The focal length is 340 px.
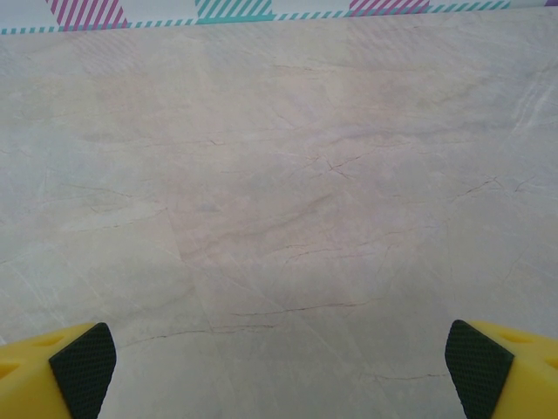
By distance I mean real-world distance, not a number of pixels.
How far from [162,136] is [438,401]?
0.233 meters

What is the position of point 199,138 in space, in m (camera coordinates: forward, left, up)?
(0.251, 0.056, 0.053)

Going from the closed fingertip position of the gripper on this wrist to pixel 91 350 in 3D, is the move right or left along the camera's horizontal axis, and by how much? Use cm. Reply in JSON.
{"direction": "left", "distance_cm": 4.6}

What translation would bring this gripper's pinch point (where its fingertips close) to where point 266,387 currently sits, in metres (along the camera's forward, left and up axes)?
(0.054, 0.005, -0.041)

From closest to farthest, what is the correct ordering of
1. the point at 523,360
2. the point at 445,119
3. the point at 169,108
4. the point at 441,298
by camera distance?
the point at 523,360 → the point at 441,298 → the point at 445,119 → the point at 169,108

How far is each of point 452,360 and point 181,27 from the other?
0.393m

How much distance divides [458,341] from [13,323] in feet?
0.660

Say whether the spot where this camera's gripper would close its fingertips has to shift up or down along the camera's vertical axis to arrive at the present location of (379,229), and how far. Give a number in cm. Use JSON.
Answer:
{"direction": "up", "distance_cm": 2.5}

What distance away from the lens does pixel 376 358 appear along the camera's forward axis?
0.151m

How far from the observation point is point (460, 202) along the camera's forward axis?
0.200 metres

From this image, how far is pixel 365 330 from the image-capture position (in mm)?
159

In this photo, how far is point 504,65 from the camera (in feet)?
0.931

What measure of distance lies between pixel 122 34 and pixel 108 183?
0.743 feet

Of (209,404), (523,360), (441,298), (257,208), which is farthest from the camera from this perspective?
(257,208)

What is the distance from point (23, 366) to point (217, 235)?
13.2cm

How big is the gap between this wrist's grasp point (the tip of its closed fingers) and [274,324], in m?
0.073

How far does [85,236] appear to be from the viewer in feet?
0.669

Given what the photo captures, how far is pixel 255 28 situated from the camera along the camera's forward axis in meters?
0.354

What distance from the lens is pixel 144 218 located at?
20.9 centimetres

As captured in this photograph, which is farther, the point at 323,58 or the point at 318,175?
the point at 323,58

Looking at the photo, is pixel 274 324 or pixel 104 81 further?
pixel 104 81

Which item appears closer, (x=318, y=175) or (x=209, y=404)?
(x=209, y=404)

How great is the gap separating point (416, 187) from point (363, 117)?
0.241 feet

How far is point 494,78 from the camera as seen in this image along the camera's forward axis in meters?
0.273

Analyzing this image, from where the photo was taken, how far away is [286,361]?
0.502 feet

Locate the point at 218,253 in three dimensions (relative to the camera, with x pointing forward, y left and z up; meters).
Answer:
(0.190, 0.031, -0.024)

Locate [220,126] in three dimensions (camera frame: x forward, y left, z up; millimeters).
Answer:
(258, 41, 64)
